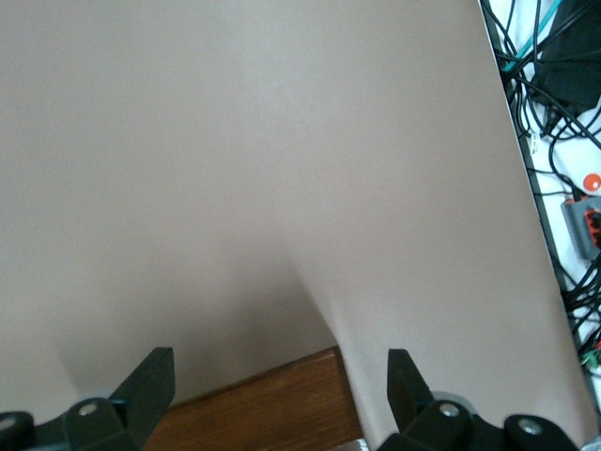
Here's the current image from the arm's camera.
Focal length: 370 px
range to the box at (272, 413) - 45.3 cm
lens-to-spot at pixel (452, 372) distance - 57.4 cm
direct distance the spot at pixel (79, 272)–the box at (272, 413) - 35.2 cm
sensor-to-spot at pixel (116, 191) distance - 53.0 cm
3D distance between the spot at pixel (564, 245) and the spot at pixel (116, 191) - 69.1 cm
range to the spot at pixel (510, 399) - 58.3 cm
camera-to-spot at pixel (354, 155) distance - 53.4 cm
